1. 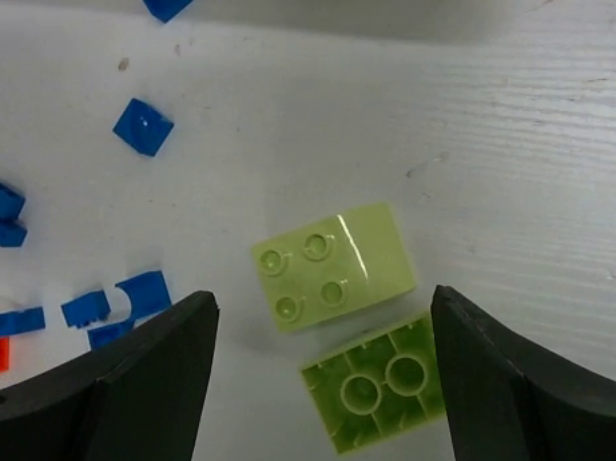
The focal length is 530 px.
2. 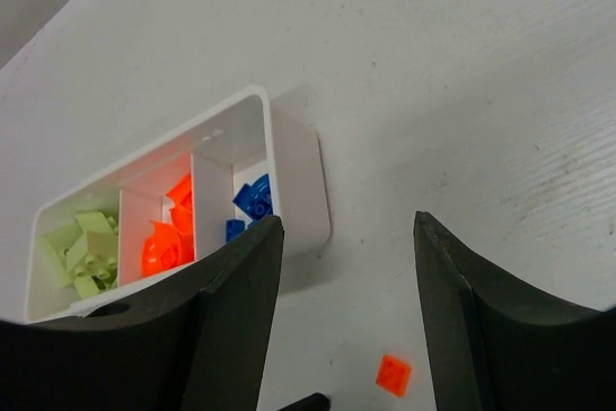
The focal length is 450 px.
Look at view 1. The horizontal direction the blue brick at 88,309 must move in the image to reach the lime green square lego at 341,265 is right.
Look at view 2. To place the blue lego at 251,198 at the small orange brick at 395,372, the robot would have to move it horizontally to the right in the image.
